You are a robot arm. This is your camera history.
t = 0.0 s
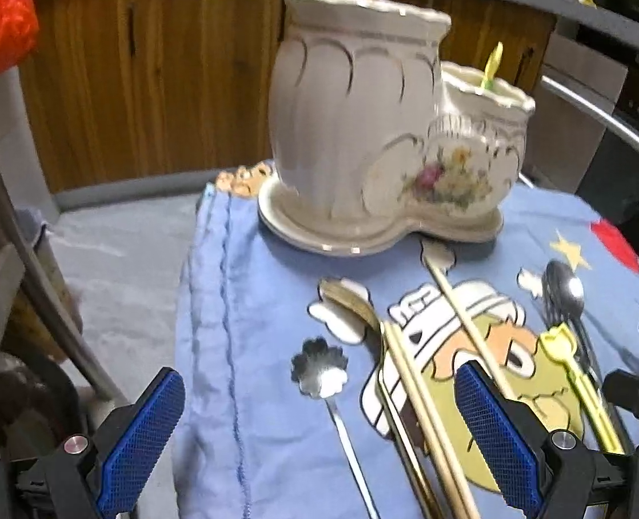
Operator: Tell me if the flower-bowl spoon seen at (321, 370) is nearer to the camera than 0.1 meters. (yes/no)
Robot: no
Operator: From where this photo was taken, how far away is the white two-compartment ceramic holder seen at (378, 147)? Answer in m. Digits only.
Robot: 0.158
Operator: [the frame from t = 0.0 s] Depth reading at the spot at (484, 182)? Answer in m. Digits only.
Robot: 0.196
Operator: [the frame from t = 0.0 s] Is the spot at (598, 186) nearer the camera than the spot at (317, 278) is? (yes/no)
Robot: no
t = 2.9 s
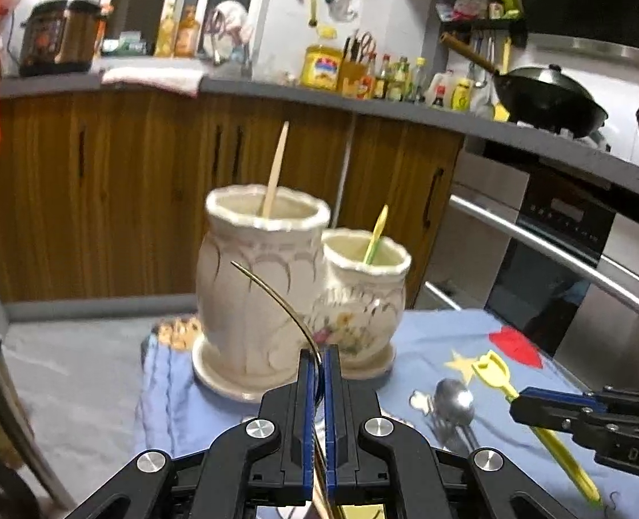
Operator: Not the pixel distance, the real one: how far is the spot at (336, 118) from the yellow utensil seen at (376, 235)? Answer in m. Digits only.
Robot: 0.885
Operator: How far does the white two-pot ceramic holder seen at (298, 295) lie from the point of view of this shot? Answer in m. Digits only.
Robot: 0.224
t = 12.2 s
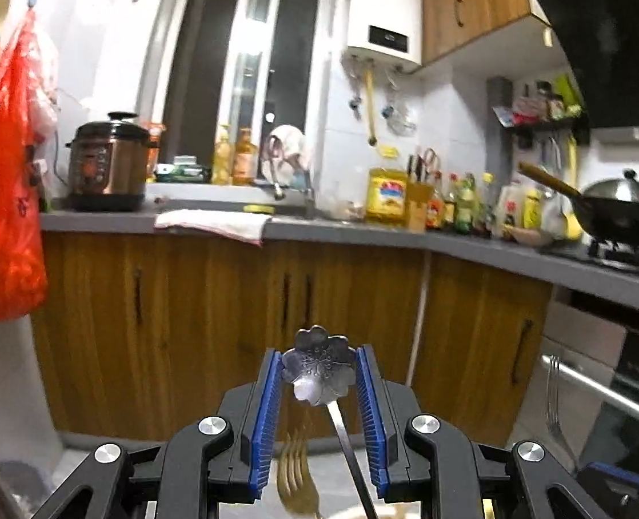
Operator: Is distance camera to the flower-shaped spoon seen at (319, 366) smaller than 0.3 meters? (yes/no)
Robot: yes
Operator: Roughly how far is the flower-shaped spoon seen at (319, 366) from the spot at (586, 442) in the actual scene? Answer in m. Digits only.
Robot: 0.673
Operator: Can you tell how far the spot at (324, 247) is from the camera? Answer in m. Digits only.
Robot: 0.969
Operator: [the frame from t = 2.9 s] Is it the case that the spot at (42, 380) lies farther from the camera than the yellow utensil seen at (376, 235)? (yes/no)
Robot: yes
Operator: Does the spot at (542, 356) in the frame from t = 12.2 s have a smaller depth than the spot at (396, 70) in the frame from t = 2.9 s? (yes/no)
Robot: yes
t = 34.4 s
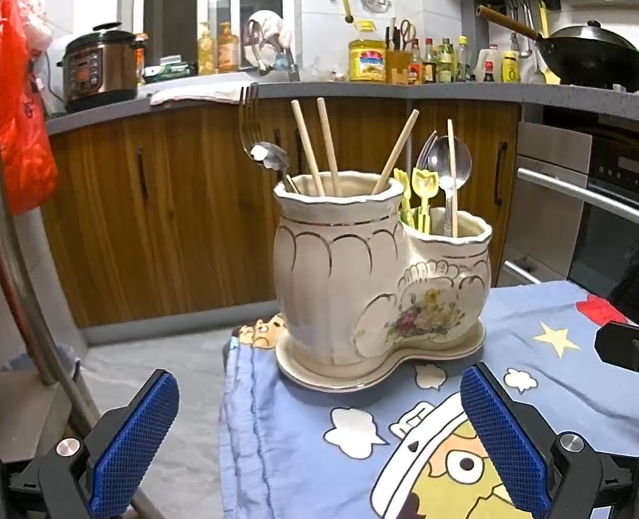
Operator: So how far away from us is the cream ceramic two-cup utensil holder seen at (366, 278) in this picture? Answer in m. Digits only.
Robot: 0.207
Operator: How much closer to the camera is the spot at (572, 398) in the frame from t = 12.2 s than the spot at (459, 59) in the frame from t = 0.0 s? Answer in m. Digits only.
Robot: 0.272
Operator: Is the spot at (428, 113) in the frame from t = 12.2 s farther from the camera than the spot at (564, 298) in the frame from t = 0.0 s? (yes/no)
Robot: yes
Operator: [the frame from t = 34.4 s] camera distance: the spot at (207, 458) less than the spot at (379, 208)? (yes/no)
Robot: no
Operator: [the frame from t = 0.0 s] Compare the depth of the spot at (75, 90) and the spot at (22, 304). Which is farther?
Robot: spot at (75, 90)
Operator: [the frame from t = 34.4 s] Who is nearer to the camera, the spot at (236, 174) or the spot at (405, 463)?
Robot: spot at (405, 463)
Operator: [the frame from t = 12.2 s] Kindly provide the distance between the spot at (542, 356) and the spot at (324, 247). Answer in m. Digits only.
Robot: 0.618
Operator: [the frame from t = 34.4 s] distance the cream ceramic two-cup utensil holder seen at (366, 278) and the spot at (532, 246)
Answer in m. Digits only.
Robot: 0.634
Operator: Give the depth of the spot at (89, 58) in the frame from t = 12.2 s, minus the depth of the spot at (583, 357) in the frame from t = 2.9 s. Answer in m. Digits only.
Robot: 0.482
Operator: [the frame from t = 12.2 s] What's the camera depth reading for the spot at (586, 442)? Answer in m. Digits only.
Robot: 0.453
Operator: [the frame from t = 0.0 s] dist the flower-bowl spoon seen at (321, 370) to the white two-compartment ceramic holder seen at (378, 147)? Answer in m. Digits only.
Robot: 0.110
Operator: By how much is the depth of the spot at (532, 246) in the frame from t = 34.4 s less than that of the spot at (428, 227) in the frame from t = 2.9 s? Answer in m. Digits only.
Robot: 0.166
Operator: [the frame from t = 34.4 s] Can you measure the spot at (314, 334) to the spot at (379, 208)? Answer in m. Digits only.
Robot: 0.092
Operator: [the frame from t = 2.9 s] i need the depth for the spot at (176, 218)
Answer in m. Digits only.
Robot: 1.007
